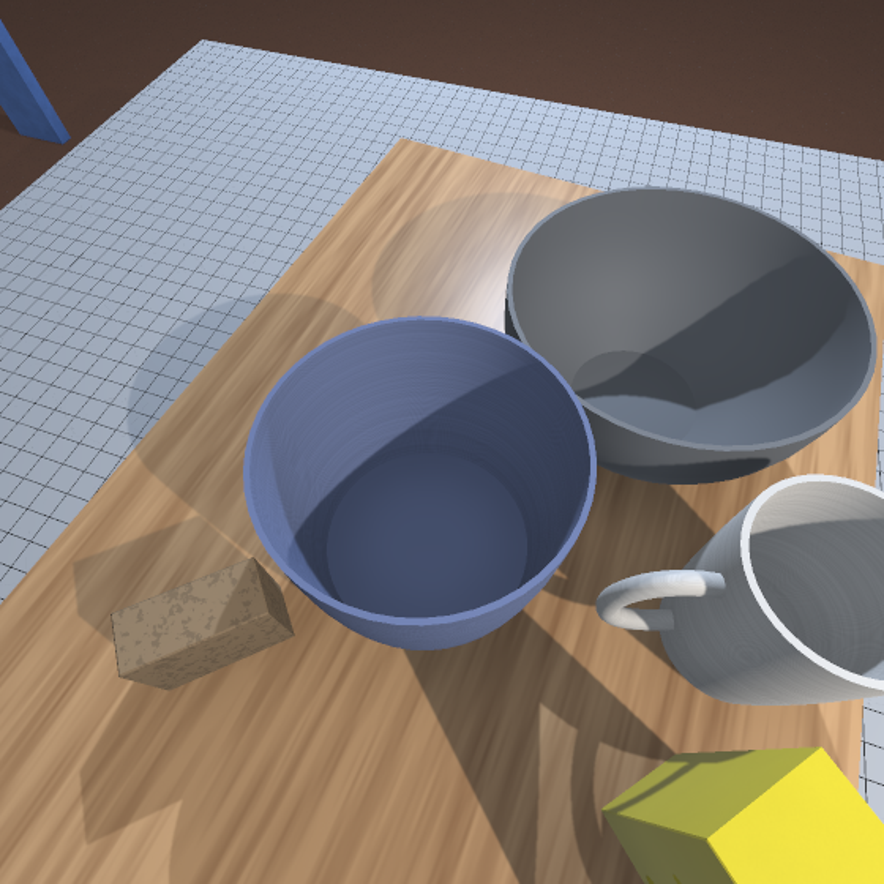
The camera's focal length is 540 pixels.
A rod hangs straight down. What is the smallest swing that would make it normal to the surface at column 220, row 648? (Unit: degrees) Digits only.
90
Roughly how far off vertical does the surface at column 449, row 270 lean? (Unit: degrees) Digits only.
90
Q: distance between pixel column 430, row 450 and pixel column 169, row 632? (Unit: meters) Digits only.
0.169
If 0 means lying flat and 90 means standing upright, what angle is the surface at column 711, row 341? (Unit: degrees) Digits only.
45
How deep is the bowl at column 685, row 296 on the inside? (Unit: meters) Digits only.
0.090
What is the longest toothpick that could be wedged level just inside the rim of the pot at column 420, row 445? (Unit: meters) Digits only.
0.135
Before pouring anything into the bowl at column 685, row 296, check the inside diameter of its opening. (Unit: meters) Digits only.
0.178
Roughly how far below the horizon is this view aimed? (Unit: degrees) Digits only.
59
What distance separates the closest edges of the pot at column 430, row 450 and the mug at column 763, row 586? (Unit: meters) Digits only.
0.022
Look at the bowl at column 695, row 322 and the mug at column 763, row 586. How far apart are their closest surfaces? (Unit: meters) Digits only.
0.018
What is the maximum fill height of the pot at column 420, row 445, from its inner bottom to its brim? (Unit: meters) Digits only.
0.107
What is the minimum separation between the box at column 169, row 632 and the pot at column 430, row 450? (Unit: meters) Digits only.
0.017
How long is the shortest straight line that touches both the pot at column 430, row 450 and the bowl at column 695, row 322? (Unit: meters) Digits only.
0.004
